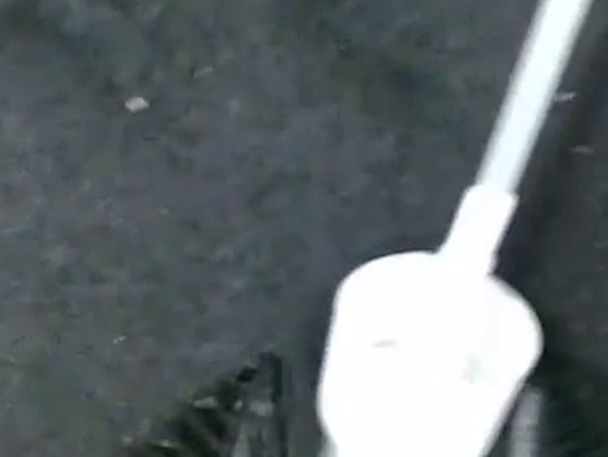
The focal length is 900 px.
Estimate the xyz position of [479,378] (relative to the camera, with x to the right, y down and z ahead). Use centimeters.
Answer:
(2.2, 1.9, 11.3)

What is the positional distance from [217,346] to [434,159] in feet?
0.139

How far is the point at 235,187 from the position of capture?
114 mm

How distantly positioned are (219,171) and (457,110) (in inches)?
1.21

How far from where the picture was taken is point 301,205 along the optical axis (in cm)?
11.3

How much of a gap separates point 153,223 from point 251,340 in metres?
0.021

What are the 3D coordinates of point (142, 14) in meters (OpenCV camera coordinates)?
(-0.018, -0.024, 0.106)

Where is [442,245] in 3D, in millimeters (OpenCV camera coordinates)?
(17, 2, 111)

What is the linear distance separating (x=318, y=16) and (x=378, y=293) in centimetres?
3.4

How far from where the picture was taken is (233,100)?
108 mm

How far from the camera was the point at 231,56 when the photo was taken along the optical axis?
0.347 ft

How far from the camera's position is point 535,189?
0.344 feet

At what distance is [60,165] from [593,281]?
0.069 metres

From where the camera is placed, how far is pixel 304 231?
4.52 inches

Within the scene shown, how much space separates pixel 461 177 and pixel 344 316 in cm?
2.4

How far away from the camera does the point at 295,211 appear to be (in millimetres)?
114

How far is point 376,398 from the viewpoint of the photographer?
114 millimetres

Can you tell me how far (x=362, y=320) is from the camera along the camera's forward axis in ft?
0.374
